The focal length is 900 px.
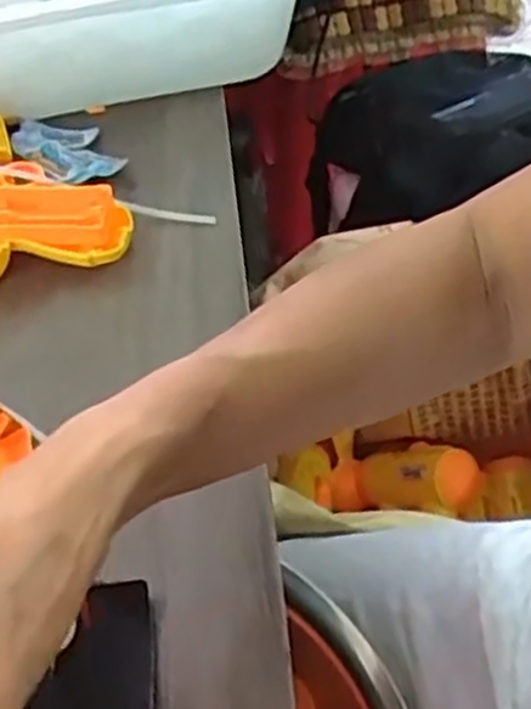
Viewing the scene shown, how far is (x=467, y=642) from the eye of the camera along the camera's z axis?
18.81 inches

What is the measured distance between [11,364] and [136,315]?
0.065 metres

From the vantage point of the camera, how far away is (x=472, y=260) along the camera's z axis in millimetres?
353

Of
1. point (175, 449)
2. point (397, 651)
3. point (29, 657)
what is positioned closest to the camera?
point (29, 657)

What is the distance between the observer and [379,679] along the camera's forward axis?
1.646ft

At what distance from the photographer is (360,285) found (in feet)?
1.112

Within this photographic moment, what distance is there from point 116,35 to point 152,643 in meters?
0.323

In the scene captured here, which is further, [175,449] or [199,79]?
[199,79]

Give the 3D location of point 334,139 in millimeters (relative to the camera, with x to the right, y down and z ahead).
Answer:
(73, -226, 939)

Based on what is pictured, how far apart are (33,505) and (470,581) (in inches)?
12.43

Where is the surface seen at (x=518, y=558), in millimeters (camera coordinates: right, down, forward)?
(140, 112, 494)

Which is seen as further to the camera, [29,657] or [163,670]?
[163,670]

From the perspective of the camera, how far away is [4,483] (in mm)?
278

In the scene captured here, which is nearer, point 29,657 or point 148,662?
point 29,657

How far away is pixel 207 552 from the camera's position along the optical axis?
36.6 centimetres

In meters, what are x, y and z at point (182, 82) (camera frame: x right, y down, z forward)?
(-0.050, -0.168, 0.553)

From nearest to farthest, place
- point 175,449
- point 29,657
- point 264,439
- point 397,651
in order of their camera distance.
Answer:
point 29,657
point 175,449
point 264,439
point 397,651

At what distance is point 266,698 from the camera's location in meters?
0.333

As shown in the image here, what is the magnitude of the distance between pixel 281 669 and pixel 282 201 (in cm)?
103.0

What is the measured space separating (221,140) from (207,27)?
63 millimetres

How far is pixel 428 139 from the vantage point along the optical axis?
3.099 feet

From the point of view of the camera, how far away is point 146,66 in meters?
0.531

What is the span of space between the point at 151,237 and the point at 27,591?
270 mm
